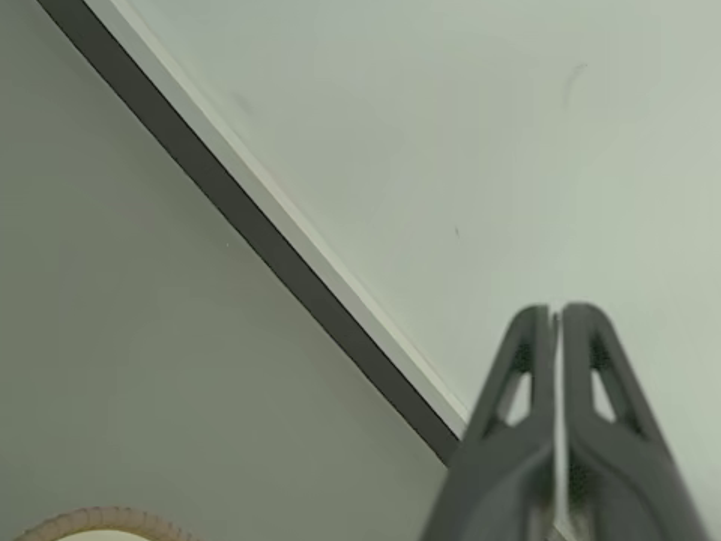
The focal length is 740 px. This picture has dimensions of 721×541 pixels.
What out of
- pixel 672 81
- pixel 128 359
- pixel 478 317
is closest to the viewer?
pixel 672 81

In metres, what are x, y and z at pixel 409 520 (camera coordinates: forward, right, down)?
(0.782, 0.052, 0.264)

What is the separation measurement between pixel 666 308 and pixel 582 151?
18.0cm

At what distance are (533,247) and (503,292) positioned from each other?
60mm

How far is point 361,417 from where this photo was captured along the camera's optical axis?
0.799m

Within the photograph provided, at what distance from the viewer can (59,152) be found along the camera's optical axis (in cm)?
66.9

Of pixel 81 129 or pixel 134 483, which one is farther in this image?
pixel 81 129

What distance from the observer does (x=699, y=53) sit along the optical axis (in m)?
0.525

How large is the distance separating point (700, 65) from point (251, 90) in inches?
15.24

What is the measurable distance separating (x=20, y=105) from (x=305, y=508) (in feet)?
1.363

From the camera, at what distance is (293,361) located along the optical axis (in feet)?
2.497

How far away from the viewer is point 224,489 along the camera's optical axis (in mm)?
649

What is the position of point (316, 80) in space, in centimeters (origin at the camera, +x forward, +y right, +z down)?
(65.7, -3.6, -16.4)

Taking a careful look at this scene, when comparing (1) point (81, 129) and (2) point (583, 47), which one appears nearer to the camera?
(2) point (583, 47)

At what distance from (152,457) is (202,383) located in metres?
0.080

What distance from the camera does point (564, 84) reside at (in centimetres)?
57.9

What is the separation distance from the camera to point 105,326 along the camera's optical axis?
63.6cm

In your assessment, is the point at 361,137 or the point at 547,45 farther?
the point at 361,137

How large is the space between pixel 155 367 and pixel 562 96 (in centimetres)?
40.1

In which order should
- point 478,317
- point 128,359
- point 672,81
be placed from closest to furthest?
point 672,81, point 128,359, point 478,317

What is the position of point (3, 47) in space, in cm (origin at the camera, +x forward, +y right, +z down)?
(66.7, -28.3, -18.2)

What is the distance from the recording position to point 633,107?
0.567 metres

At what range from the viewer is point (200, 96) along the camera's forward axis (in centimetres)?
70.6
